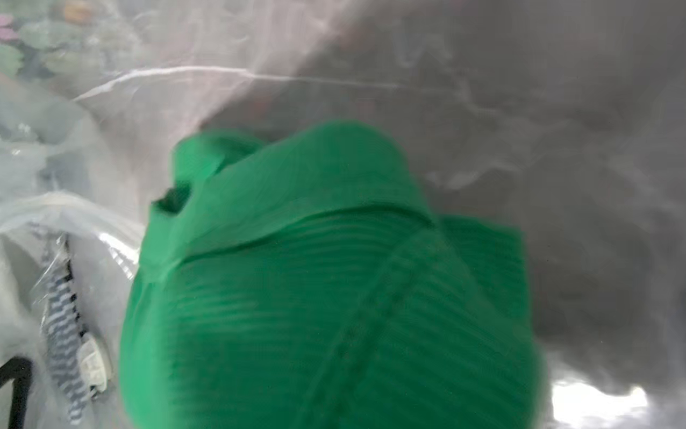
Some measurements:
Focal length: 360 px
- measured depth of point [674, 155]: 79mm
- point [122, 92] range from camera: 246mm
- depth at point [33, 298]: 338mm
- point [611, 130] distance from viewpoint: 86mm
